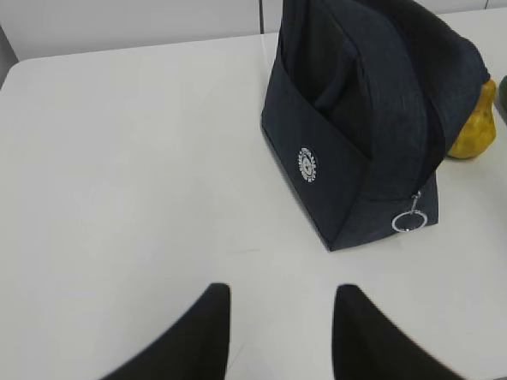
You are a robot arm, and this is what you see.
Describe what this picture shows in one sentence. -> A dark fabric bag with a round logo and a metal ring stands on a white table, with a yellow object partly hidden behind it and two dark gripper fingers at the bottom of the view.
how far left-right is the pear at (475, 129) relative to the hand
Answer in mm. Count right as positive. -> 187
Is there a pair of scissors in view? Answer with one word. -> No
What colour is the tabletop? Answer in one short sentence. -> The tabletop is white.
Would the hand remain short of the pear at (475, 129) following a 500 mm forward move along its axis? Write 1 for yes and 0 for no. -> 0
